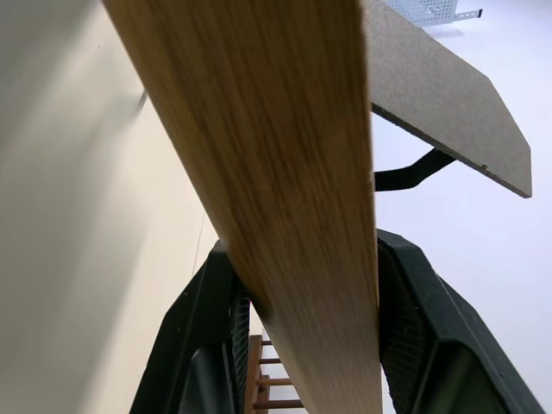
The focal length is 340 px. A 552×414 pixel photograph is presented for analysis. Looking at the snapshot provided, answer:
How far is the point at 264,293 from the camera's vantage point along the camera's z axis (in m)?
0.066

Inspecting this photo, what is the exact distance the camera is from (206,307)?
0.064 metres

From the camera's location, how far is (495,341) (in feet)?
0.198

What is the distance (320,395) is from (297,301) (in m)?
0.046

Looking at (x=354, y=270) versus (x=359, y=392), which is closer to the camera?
(x=354, y=270)

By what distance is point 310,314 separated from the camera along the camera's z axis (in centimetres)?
6.9

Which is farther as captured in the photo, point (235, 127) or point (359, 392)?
point (359, 392)

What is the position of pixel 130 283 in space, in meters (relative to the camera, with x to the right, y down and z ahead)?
(-0.086, 0.047, 0.207)

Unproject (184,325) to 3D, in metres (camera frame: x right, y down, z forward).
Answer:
(-0.016, 0.022, 0.062)

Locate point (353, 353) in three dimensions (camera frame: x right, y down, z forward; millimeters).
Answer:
(19, 33, 77)

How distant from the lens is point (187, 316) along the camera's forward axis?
6.4 cm

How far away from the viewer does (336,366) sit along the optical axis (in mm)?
82

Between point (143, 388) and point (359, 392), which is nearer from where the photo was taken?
point (143, 388)

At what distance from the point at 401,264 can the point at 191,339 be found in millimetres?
43

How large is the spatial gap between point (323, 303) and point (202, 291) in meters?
0.024

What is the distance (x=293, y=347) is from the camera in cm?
7.8

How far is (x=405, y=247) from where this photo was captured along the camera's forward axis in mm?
77

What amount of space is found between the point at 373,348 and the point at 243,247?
39mm

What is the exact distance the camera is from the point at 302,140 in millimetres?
50
